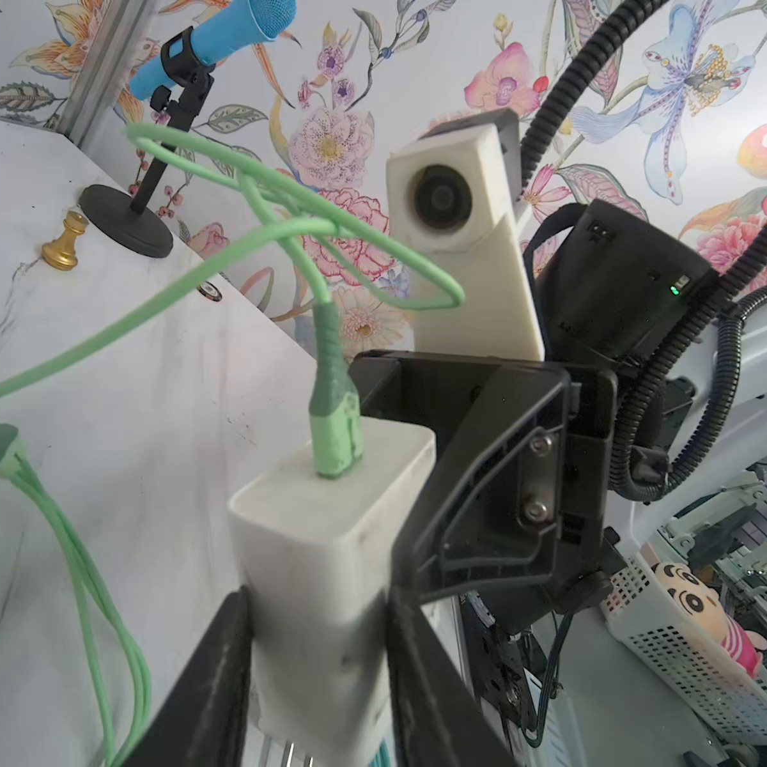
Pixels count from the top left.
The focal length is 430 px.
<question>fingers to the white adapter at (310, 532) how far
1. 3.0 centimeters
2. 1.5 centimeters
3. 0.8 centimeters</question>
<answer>1.</answer>
